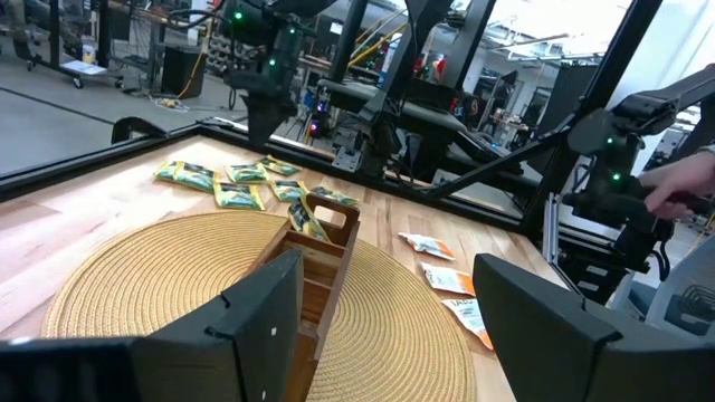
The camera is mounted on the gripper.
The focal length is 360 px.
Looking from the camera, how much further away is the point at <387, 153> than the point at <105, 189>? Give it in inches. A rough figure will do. The point at <387, 153> is farther by 11 in.
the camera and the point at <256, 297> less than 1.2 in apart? no
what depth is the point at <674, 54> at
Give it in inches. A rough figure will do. Looks like 94 in.
